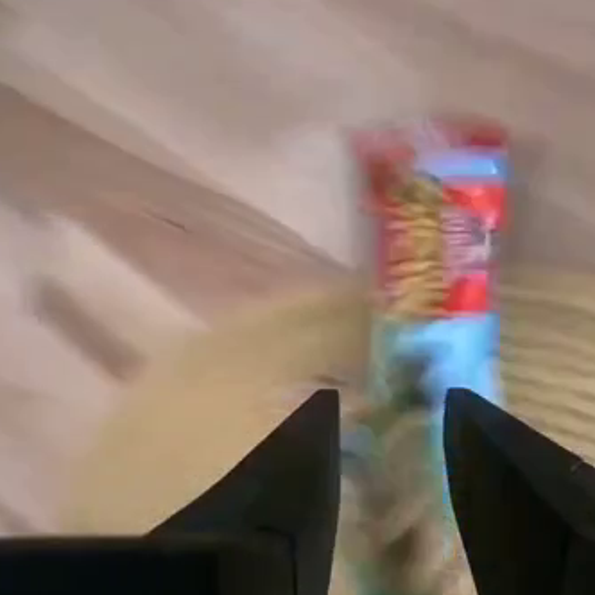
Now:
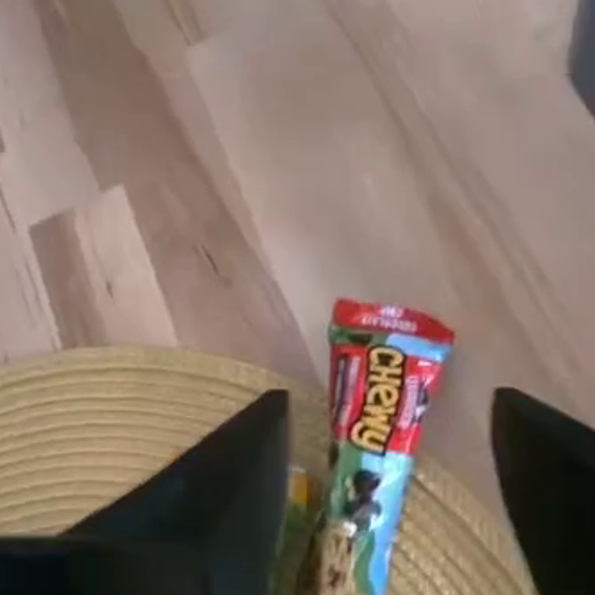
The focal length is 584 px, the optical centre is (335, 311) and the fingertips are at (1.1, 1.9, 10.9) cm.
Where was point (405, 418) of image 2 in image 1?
[457, 268]
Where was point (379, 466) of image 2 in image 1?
[446, 333]
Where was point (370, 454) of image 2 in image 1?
[428, 320]
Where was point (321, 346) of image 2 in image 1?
[344, 238]
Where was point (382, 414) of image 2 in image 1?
[425, 270]
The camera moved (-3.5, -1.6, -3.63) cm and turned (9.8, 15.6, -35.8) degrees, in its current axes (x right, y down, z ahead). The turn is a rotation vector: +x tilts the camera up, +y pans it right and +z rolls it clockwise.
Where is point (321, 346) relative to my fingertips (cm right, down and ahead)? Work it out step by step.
Same point in image 1: (344, 238)
Lens distortion: small
With the camera's turn undone = (344, 238) rotated by (-9.8, -15.6, 35.8) degrees = (204, 302)
Disparity in x = 204 - 321 = -117 px
Pixels from centre = 204 - 335 = -131 px
Depth = (focal length * move right - pixels from centre * move ahead) / disparity = (584 * (-3.5) - (-131) * (-3.63)) / (-117) = (-2044 - 475.53) / (-117) = -2519.53 / (-117) = 21.5 cm
Right of the camera = (x - centre x) * depth / focal length = (321 - 335) * 21.5 / 584 = -0.5 cm
Down from the camera = (y - centre y) * depth / focal length = (346 - 311) * 21.5 / 584 = 1.3 cm
Offset = (right, down, depth) - fingertips = (-0.5, 1.3, 21.5) - (1.1, 1.9, 10.9) = (-1.6, -0.6, 10.6) cm
Between the fingers? no
